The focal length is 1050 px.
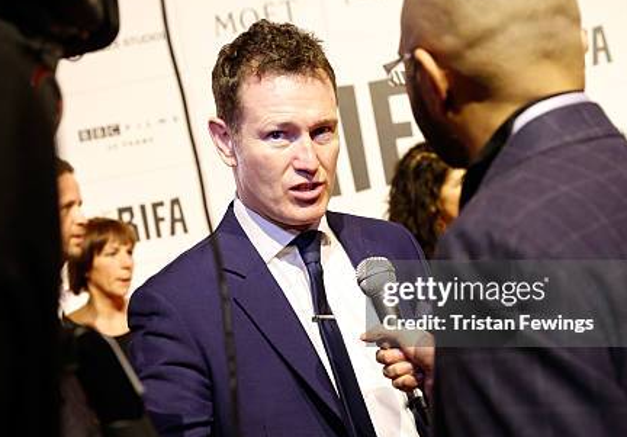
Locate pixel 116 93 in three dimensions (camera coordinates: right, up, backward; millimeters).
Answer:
(-800, 508, -4242)

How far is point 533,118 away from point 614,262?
0.23 m

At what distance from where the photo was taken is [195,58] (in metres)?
4.20

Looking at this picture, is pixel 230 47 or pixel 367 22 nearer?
pixel 230 47

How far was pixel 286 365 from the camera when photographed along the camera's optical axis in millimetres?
2130

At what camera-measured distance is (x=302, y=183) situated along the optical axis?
7.69 feet

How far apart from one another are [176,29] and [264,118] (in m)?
1.99

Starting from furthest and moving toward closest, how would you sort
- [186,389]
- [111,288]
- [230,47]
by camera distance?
[111,288] > [230,47] > [186,389]

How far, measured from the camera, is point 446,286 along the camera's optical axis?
1.42 m

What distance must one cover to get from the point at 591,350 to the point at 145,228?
3106 mm

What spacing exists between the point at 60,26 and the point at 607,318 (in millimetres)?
776

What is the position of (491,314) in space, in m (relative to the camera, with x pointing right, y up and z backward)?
(0.23, -0.12, -1.36)

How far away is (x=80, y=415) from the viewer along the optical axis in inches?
76.9

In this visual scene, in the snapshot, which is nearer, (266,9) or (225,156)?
(225,156)

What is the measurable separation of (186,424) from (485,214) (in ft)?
2.95

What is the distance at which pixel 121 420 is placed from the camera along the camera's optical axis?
1346mm

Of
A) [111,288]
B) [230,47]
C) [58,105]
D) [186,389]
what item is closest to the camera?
[58,105]

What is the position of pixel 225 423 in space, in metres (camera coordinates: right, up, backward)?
(-0.17, -0.40, -2.04)

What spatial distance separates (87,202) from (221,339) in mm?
2282

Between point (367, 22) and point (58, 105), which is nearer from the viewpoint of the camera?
point (58, 105)

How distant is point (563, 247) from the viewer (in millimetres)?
1325

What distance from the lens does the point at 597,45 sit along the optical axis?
13.8 ft

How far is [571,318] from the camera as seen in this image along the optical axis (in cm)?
132
